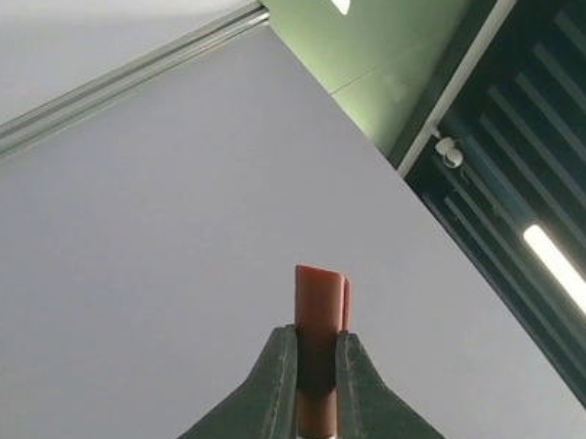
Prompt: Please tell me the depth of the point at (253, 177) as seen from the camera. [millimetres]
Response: approximately 954 millimetres

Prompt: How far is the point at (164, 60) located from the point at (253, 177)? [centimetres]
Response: approximately 23.3 centimetres

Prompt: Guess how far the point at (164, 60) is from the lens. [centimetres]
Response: approximately 99.6 centimetres

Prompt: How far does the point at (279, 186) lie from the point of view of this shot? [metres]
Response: approximately 0.951 metres

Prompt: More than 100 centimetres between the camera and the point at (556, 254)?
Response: yes

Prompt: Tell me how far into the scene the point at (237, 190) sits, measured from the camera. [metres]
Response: approximately 0.943 metres

